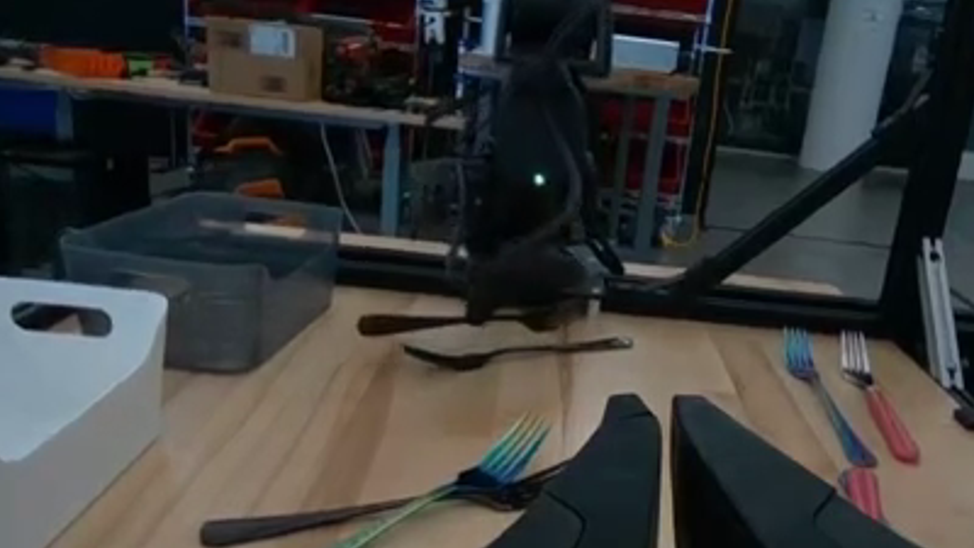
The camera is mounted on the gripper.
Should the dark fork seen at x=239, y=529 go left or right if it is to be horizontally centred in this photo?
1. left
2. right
2. right
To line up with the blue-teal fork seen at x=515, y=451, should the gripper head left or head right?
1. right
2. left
2. left
